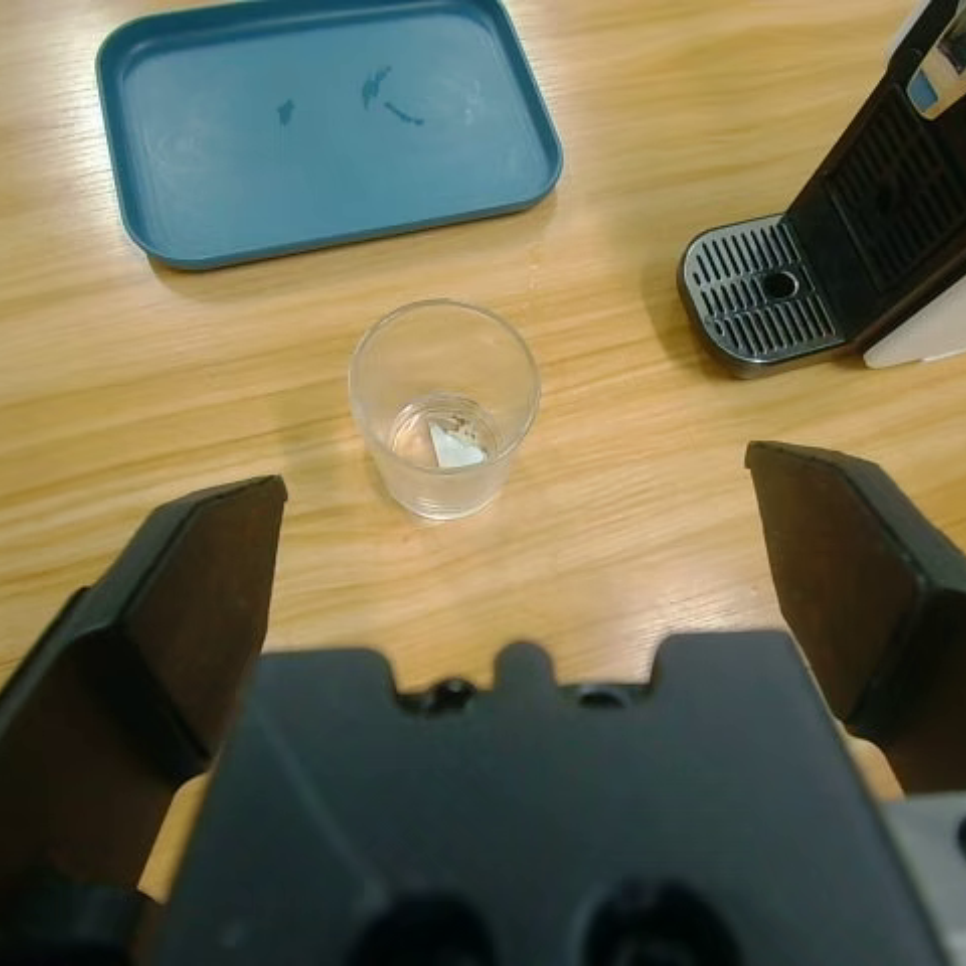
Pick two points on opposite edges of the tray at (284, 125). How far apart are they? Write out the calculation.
Physical span ≈ 24.2 cm
Edges: (110, 155), (532, 76)
Apparent span = √((532 - 110)² + (155 - 76)²) = 429 px
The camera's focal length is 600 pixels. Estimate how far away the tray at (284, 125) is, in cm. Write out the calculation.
Depth = focal length × physical span / apparent span = 600 × 24.2 / 429 = 33.8 cm
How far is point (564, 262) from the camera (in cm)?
34.0
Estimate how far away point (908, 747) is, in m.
0.082
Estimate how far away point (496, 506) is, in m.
0.301
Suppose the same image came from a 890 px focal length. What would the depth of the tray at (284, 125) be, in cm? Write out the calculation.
Depth = focal length × physical span / apparent span = 890 × 24.2 / 429 = 50.2 cm
